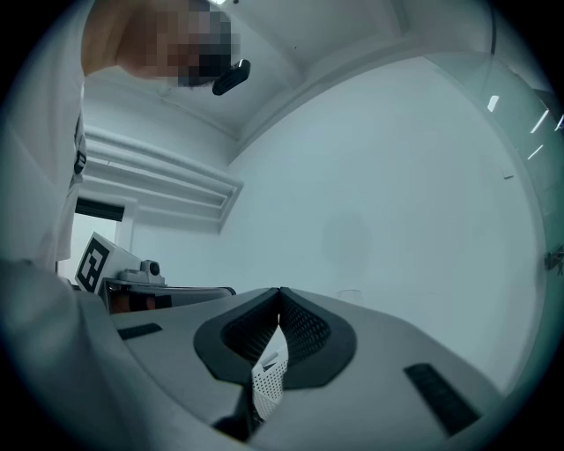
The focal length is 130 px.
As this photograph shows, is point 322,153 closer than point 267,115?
Yes

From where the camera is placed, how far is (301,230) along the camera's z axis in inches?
31.86

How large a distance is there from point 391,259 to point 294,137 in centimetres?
103.1

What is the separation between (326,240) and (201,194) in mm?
1409

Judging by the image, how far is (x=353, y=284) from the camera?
0.58 m

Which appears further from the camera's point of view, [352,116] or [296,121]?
[296,121]

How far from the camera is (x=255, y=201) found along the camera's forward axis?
44.84 inches

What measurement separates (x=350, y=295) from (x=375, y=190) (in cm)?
49.6

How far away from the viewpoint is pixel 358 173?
2.053 feet

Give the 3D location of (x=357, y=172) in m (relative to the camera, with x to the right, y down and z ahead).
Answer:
(0.393, -0.278, 0.629)

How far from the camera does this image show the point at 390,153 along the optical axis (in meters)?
0.52

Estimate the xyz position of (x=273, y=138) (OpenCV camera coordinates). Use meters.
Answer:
(-0.090, -0.796, 1.112)

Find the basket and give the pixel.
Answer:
[268, 383]

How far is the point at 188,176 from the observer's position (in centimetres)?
103.2

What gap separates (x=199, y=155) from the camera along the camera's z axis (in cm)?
141.3

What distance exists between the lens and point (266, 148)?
1159 mm

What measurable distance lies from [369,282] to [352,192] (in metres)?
0.45
